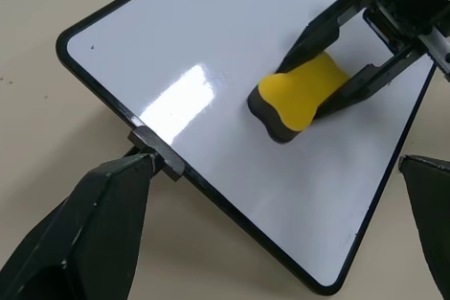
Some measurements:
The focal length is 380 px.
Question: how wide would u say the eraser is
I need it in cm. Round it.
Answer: Around 3cm, I'd say.

